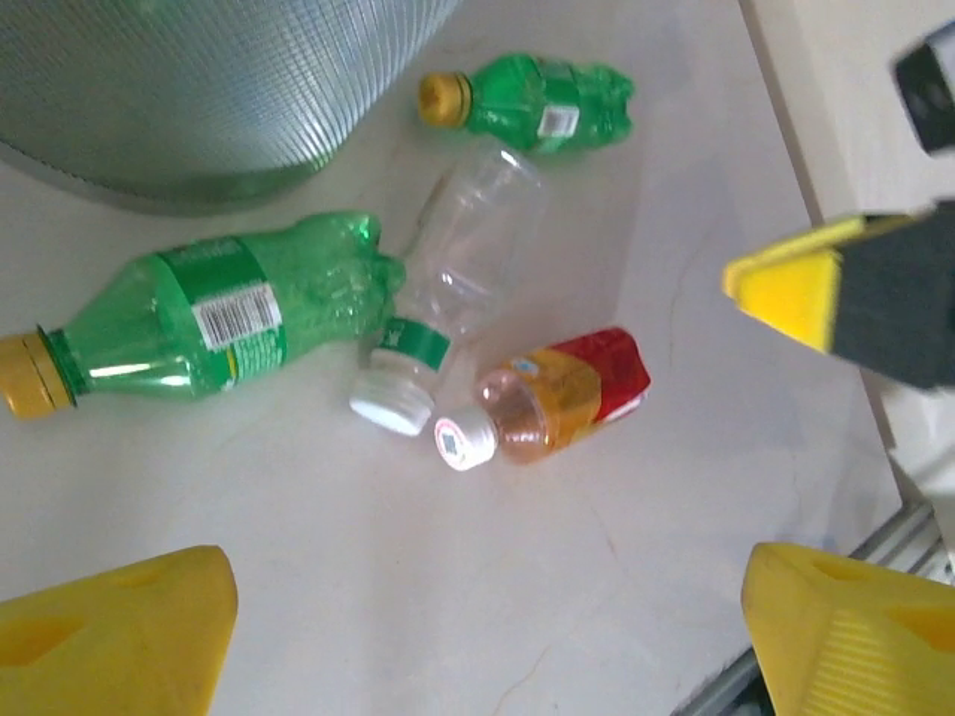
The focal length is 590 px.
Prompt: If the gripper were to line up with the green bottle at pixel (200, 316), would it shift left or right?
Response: left

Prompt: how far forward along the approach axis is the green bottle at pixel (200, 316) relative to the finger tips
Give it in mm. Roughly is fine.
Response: about 132 mm

